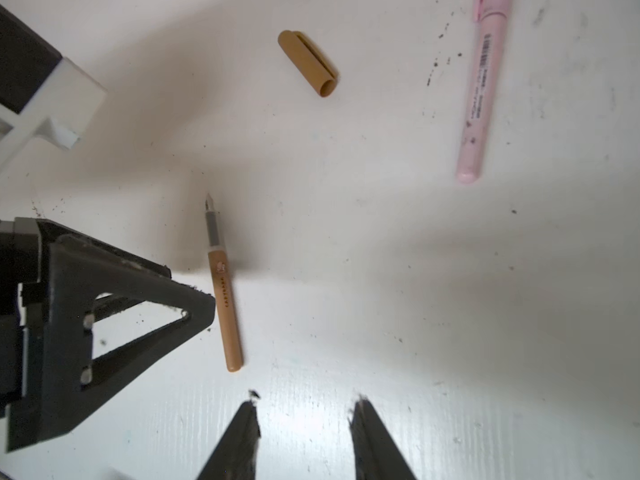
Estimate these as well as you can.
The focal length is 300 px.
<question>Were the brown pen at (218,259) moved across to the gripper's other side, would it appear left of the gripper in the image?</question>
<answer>No.</answer>
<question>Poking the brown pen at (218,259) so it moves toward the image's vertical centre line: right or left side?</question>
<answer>Left.</answer>
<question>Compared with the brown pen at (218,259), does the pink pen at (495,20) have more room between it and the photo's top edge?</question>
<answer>No.</answer>
